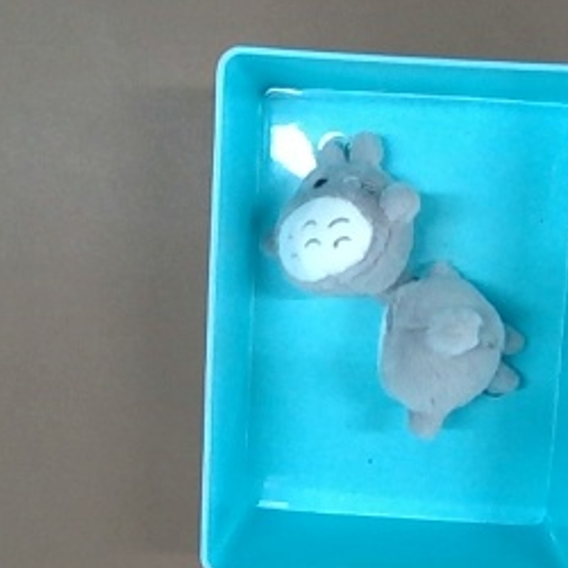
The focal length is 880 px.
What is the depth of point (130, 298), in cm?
62.7
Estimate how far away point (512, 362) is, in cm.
62.7
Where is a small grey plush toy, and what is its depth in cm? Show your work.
Pixel: (444, 339)
Edges: (403, 284), (474, 397)
Size in pixels = √((474 - 403)² + (397 - 284)²) = 133 px
Physical size ≈ 8.6 cm
Distance = focal length × physical size / size in pixels = 880 × 8.6 / 133 = 56.9 cm
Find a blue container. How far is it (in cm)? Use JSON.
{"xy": [323, 496], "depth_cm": 64.5}
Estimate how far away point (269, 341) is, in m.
0.629
